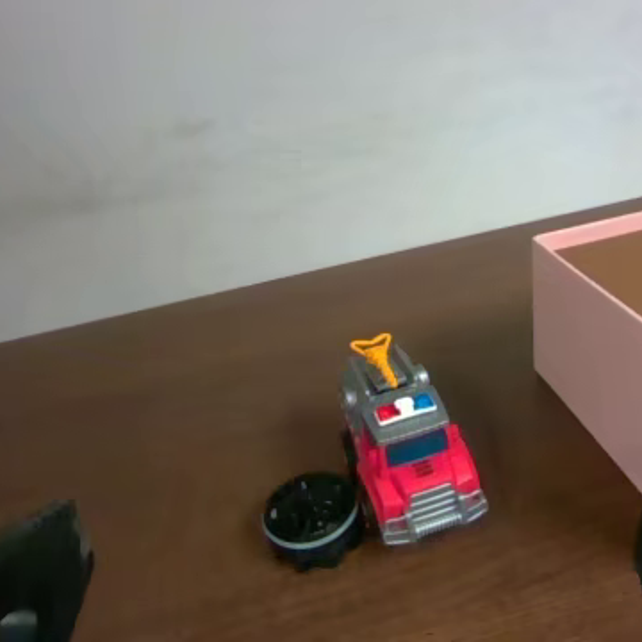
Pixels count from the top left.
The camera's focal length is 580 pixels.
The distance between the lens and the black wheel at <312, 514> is 30.5cm.
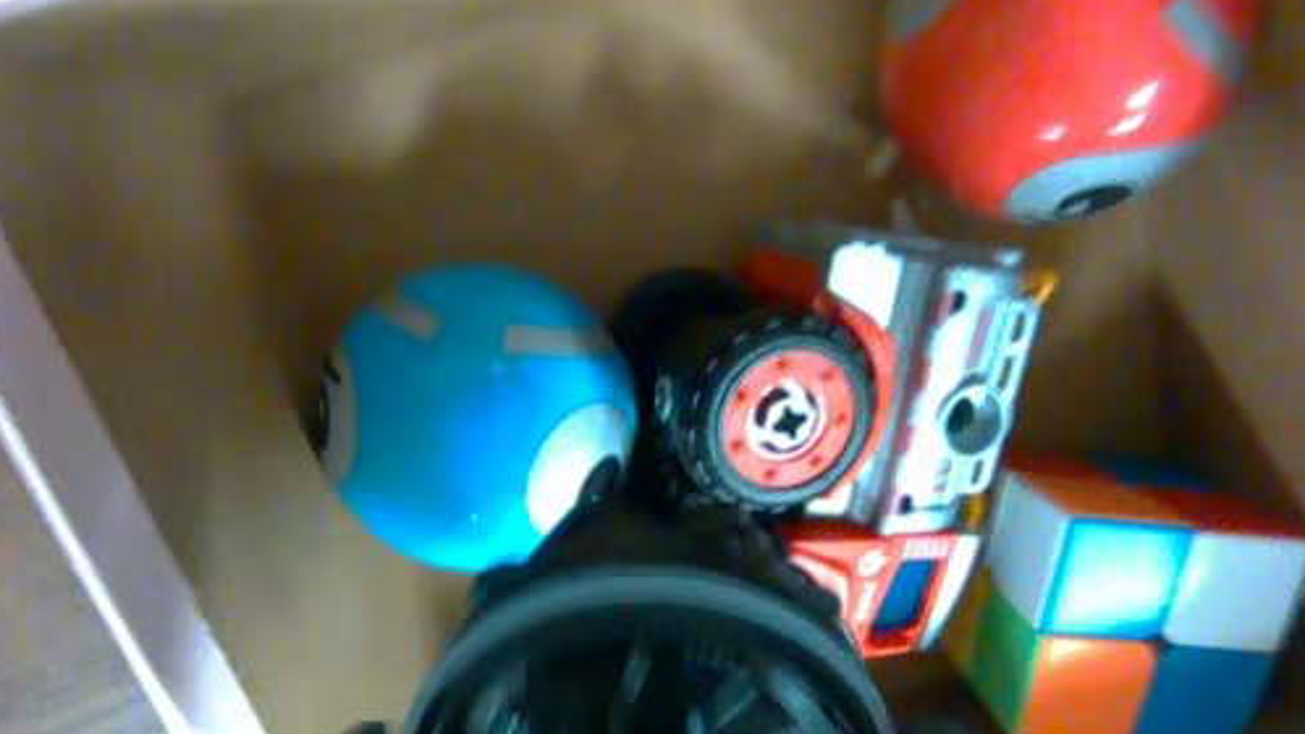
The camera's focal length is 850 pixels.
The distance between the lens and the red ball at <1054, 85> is 12.8cm.
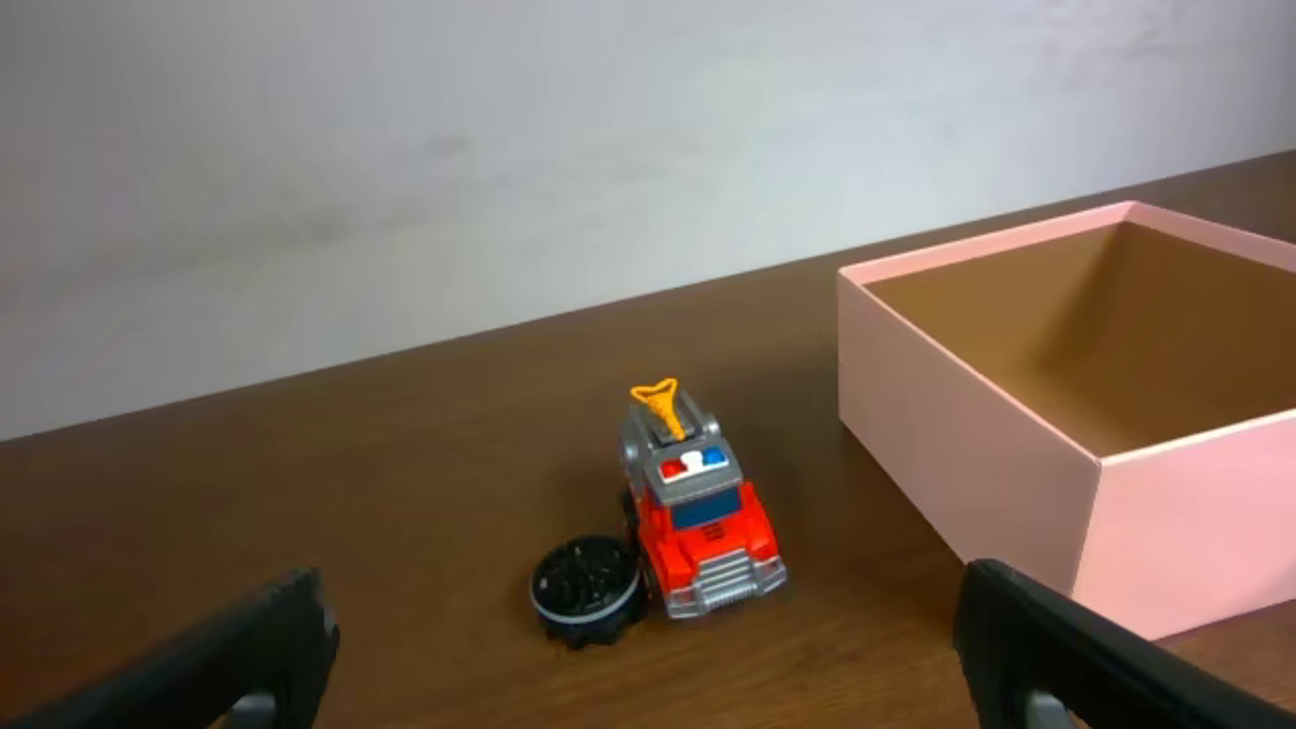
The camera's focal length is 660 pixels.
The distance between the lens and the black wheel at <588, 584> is 30.5cm.
